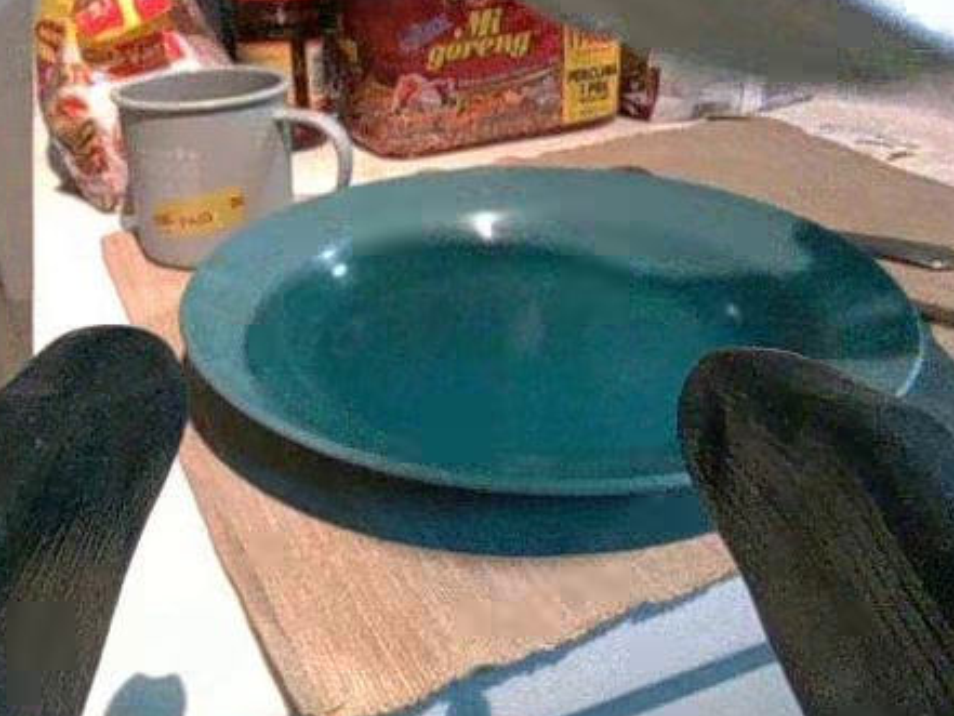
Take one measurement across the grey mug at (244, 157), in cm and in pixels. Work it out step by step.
Physical size ≈ 10.3 cm
Opposite edges: (129, 181), (350, 136)
Size in pixels = √((350 - 129)² + (181 - 136)²) = 226 px
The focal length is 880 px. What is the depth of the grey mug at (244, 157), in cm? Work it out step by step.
Distance = focal length · physical size / size in pixels = 880 · 10.3 / 226 = 40.1 cm
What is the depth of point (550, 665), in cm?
20.8
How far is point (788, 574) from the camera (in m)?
0.083
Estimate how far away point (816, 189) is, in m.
0.452
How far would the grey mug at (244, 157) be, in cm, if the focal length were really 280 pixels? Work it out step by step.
Distance = focal length · physical size / size in pixels = 280 · 10.3 / 226 = 12.8 cm
